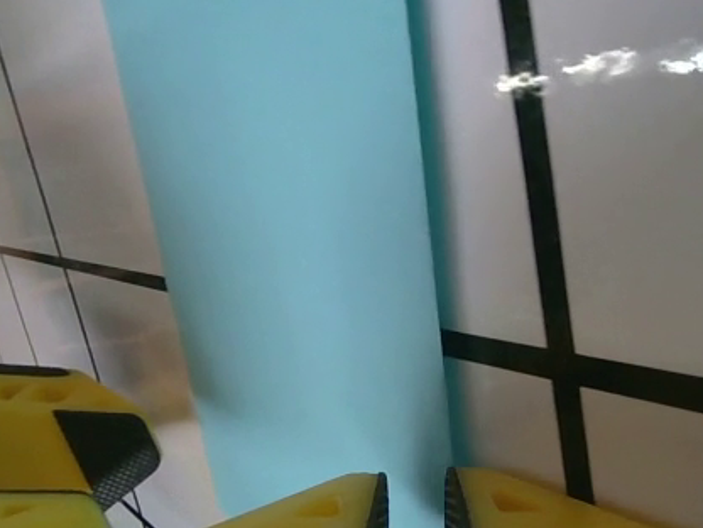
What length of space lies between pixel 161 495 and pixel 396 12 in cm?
19.3

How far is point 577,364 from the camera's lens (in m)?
0.073

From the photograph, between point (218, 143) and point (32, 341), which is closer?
point (218, 143)

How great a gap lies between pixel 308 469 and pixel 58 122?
122 mm

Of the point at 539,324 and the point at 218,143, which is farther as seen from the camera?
the point at 218,143

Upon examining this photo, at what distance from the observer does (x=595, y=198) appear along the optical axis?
6.6cm

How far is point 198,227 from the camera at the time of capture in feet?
0.459

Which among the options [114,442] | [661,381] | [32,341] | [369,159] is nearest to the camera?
[661,381]

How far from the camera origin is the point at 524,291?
0.251 feet

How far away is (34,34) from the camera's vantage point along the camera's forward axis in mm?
185

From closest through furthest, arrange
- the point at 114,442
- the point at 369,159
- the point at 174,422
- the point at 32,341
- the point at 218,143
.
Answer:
the point at 369,159
the point at 218,143
the point at 114,442
the point at 174,422
the point at 32,341

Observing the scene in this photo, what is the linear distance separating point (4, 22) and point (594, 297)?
0.655 feet

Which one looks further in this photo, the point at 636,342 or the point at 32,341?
the point at 32,341

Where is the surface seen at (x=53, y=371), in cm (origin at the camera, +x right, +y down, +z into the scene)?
(-8.2, 3.0, 19.1)

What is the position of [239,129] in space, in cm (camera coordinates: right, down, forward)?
(-1.9, -2.3, 11.6)

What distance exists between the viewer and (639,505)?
7.2 cm

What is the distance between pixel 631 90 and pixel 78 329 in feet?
0.737

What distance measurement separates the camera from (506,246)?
3.02 inches

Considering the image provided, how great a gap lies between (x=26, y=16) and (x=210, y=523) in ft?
0.492

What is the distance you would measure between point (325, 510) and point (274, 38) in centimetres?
6.7

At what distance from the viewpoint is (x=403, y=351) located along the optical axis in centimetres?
9.8

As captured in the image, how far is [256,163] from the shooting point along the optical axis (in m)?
0.115

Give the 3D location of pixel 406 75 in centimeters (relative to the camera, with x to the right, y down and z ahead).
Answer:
(0.7, -2.3, 8.1)
